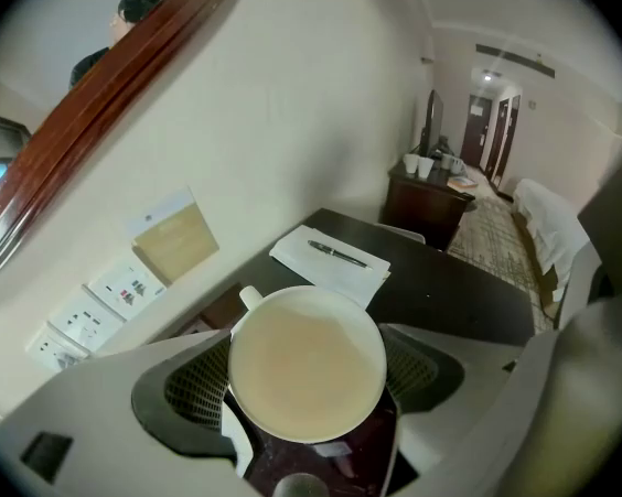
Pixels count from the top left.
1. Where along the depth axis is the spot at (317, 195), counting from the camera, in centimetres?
43.5cm
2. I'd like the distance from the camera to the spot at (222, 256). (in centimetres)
28.0cm
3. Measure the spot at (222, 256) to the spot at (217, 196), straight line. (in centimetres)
10.8cm
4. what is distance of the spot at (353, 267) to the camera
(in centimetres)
29.0cm
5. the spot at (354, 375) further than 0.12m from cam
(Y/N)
N
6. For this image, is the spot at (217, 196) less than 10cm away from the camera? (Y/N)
N
